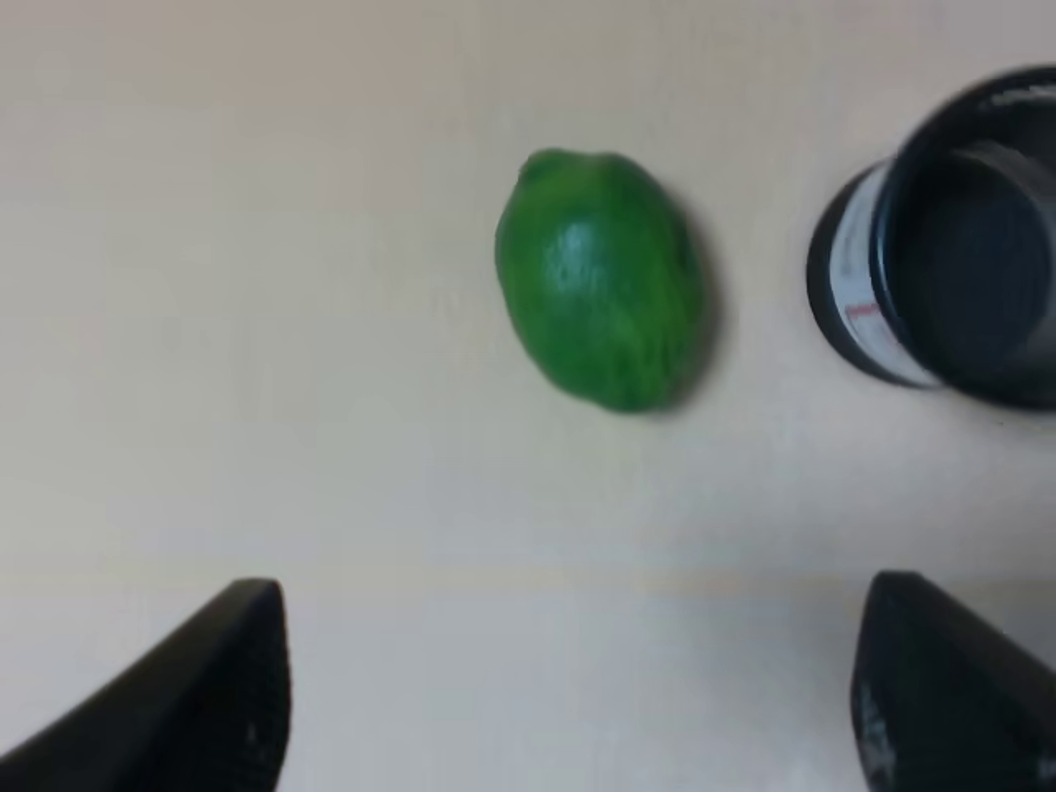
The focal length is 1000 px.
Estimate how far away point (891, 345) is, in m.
0.244
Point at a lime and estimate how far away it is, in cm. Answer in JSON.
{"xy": [603, 278], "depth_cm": 27.2}
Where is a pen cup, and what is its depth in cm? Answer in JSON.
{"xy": [957, 248], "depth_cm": 24.3}
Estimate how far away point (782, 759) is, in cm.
32.9
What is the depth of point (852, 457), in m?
0.323
